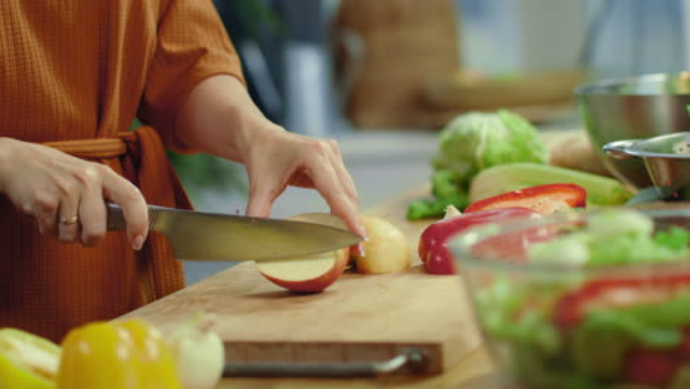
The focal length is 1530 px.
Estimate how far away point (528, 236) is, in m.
1.095
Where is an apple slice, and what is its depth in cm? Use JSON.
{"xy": [310, 264], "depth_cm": 131.9}
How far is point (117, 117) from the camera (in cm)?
159.0
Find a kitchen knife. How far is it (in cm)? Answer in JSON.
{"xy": [236, 235], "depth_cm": 134.4}
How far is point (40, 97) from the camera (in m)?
1.500
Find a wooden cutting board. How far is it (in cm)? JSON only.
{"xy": [330, 316], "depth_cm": 124.0}
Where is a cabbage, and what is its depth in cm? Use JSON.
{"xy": [475, 156], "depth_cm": 181.3}
